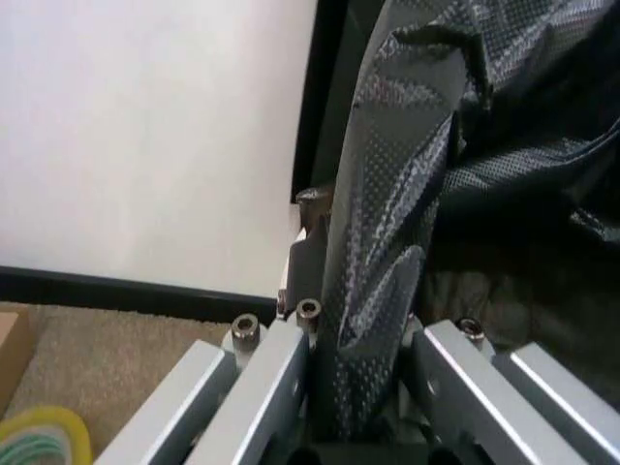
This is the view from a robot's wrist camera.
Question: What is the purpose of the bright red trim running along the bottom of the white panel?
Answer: The trim along the bottom of the white panel is black rather than bright red, and its purpose is not evident from the image.

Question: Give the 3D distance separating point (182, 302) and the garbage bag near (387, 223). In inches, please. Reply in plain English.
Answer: That's roughly 19.0 in.

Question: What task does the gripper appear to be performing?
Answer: The gripper appears to be grasping and handling a sheet of dark, textured plastic-like material.

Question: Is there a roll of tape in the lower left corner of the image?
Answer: Yes, a roll of tape is partly visible in the lower left corner.

